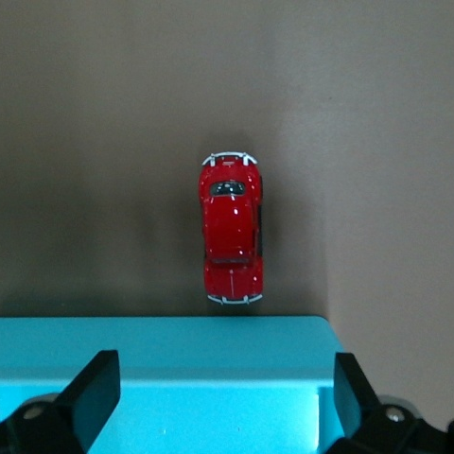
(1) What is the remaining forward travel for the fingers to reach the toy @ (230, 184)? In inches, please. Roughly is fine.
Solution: 4in
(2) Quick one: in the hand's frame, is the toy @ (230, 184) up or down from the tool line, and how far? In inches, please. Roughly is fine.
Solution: Up by 3in
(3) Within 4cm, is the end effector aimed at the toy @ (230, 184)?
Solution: No
